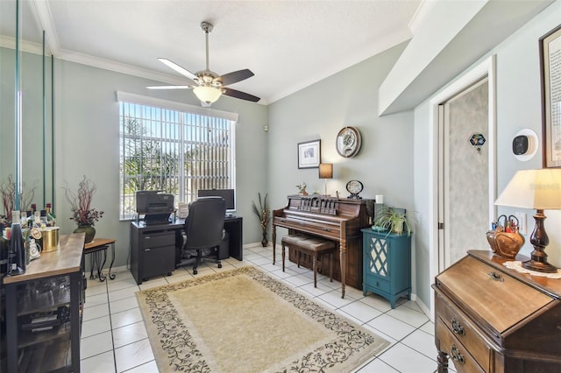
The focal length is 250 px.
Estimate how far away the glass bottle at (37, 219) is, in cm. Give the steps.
Opposite edges: (37, 210), (37, 227)
True span ≈ 13.5 cm
Span in the image = 227 − 210 = 17 px
Depth = focal length × true span / span in the image = 250 × 13.5 / 17 = 198.5 cm
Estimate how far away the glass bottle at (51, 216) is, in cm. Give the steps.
Opposite edges: (48, 202), (51, 226)
True span ≈ 22.1 cm
Span in the image = √((51 − 48)² + (226 − 202)²) = 24 px
Depth = focal length × true span / span in the image = 250 × 22.1 / 24 = 230.2 cm
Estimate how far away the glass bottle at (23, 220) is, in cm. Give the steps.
Opposite edges: (23, 211), (23, 229)
True span ≈ 13.8 cm
Span in the image = 229 − 211 = 18 px
Depth = focal length × true span / span in the image = 250 × 13.8 / 18 = 191.7 cm
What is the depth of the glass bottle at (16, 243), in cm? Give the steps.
Opposite edges: (18, 210), (16, 274)
True span ≈ 39.4 cm
Span in the image = √((18 − 16)² + (274 − 210)²) = 64 px
Depth = focal length × true span / span in the image = 250 × 39.4 / 64 = 153.9 cm
